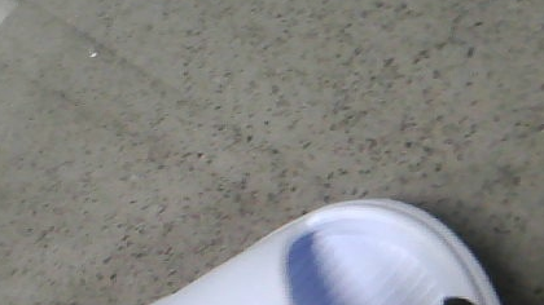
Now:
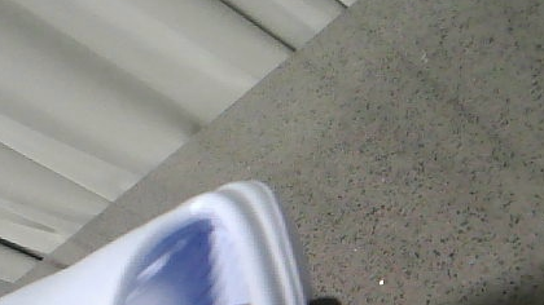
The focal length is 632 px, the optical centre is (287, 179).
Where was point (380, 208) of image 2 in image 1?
[55, 227]
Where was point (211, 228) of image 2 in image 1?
moved
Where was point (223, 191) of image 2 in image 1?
moved
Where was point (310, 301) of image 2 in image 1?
on the gripper
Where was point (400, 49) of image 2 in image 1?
[73, 42]
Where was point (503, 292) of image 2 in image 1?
out of view
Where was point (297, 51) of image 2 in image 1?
out of view
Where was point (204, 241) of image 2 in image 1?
moved
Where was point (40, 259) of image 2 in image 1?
out of view
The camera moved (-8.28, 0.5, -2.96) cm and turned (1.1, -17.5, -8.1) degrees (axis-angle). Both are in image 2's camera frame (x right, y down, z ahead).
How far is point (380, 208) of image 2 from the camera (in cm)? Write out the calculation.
Same point in image 1: (55, 227)
Lens distortion: small
Corrected for the turn = (55, 227) rotated by (-1.1, 17.5, 8.1) degrees = (252, 218)
Shift in x = 252 - 380 = -128 px
Pixels from centre = 252 - 287 = -35 px
Depth = (focal length * move right - pixels from centre * move ahead) / shift = (632 * (-8.28) - (-35) * (-2.96)) / (-128) = (-5232.96 - 103.6) / (-128) = -5336.56 / (-128) = 41.7 cm
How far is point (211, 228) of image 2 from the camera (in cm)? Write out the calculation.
Same point in image 1: it moved, so can't triangulate
Depth ≈ 15.0 cm
